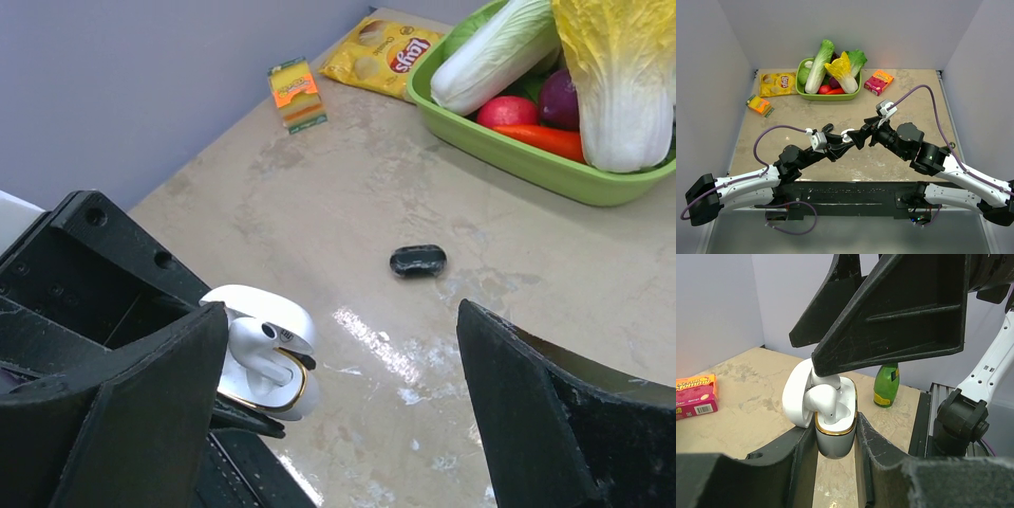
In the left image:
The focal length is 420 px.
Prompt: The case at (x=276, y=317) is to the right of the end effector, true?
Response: no

